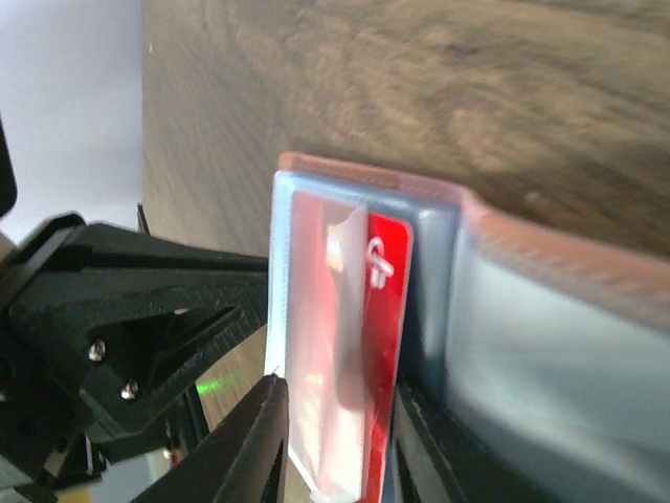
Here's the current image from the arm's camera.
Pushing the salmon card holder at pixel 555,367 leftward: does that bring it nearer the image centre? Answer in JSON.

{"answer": "yes"}

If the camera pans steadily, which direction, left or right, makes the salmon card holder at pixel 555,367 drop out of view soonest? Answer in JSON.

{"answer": "left"}

